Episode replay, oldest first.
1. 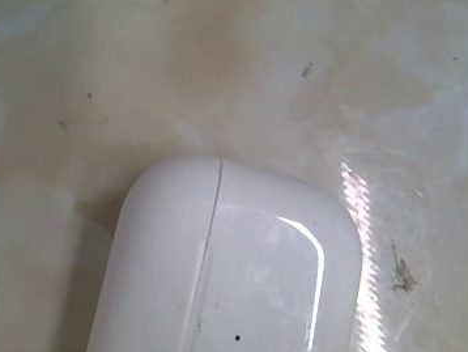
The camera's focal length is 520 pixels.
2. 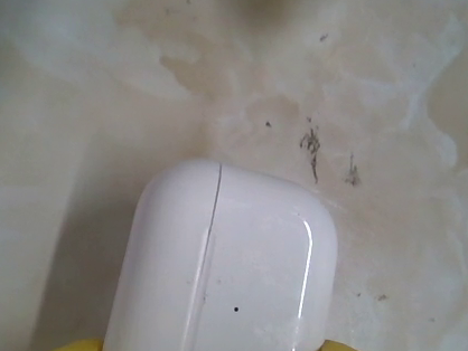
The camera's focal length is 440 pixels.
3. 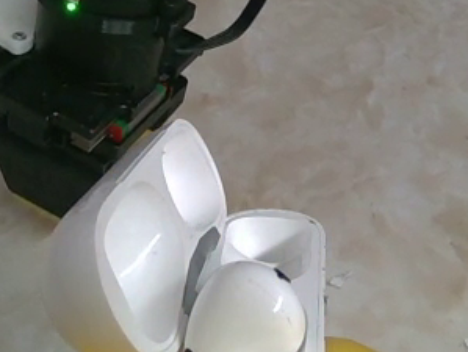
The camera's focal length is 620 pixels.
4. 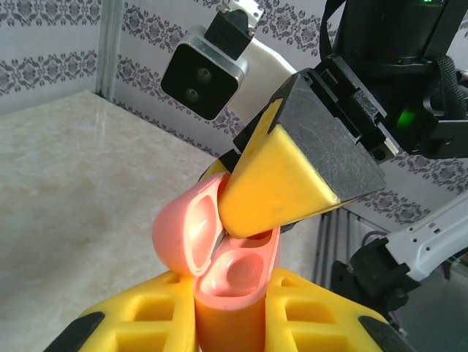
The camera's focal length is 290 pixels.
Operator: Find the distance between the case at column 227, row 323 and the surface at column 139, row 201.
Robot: The estimated distance from the surface at column 139, row 201 to the case at column 227, row 323 is 19.4 inches.
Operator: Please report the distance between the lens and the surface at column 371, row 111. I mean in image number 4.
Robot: The camera is separated from the surface at column 371, row 111 by 5.4 inches.
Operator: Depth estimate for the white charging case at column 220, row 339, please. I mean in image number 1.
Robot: The estimated depth of the white charging case at column 220, row 339 from the camera is 3.1 inches.
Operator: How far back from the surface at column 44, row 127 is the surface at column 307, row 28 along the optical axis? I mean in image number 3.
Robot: With the surface at column 44, row 127 set to zero depth, the surface at column 307, row 28 sits at 8.8 inches.
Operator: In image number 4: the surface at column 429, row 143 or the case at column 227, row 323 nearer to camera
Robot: Out of the surface at column 429, row 143 and the case at column 227, row 323, closest to the camera is the case at column 227, row 323.
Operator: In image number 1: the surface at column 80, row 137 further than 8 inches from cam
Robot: nope
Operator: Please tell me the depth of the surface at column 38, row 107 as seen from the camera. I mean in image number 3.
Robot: In camera coordinates, the surface at column 38, row 107 has a depth of 9.8 inches.
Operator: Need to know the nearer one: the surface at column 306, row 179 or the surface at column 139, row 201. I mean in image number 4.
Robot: Comparing how far the surface at column 306, row 179 and the surface at column 139, row 201 are from the camera, the nearer is the surface at column 306, row 179.
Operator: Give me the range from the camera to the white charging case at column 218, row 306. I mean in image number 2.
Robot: The white charging case at column 218, row 306 lies at roughly 3.1 inches from the camera.
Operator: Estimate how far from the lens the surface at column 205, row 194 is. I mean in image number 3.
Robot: Looking through the camera, the surface at column 205, row 194 is about 4.5 inches away.
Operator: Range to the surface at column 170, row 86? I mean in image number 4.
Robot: The distance from the camera to the surface at column 170, row 86 is 6.9 inches.
